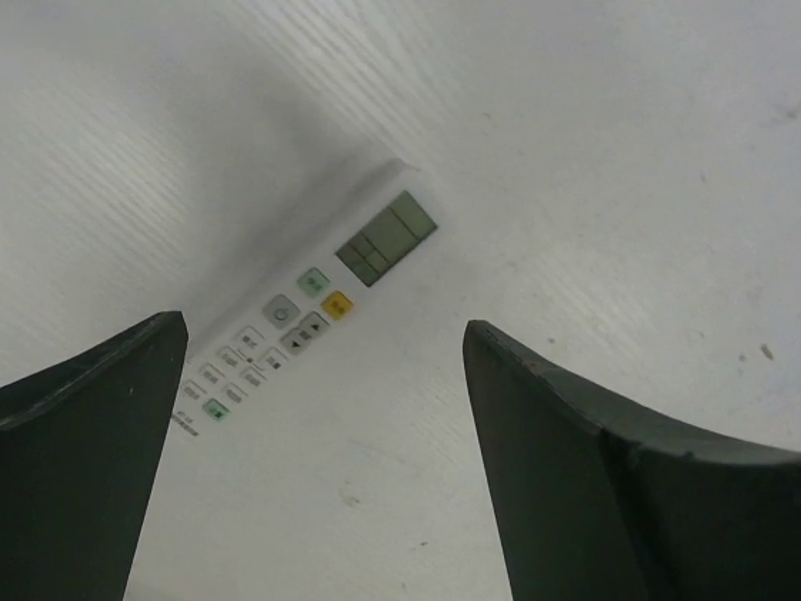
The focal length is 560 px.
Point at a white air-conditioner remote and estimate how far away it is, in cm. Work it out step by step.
Pixel: (260, 343)
Opposite edges: (179, 425), (423, 186)
Apparent size = √((423 - 179)² + (425 - 186)²) = 342 px
Physical size ≈ 14.5 cm
Distance = focal length × physical size / apparent size = 560 × 14.5 / 342 = 23.7 cm
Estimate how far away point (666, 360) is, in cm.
28.5
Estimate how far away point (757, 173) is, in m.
0.254
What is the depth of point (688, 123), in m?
0.242
